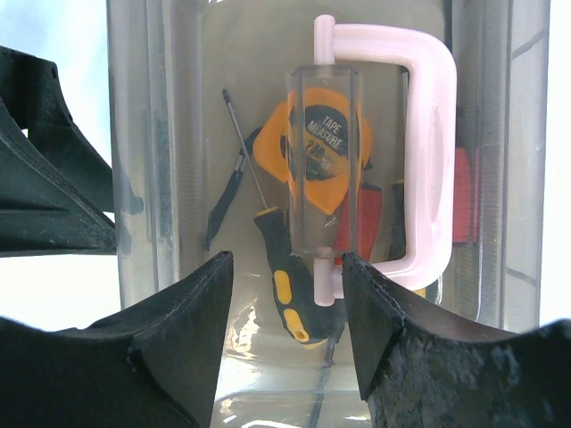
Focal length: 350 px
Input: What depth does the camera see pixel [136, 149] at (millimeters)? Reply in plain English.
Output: The distance between the lens and pixel [136, 149] is 168 mm.
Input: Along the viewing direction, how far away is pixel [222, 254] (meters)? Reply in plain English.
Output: The camera sees pixel [222, 254] at a depth of 0.141 m.
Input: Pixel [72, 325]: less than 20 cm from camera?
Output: nope
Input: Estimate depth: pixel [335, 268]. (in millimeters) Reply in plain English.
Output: The estimated depth of pixel [335, 268] from the camera is 169 mm.
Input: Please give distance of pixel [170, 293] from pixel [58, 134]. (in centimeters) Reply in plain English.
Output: Between pixel [170, 293] and pixel [58, 134], the distance is 20.0 cm.
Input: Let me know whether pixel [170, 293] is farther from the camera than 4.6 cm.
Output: yep
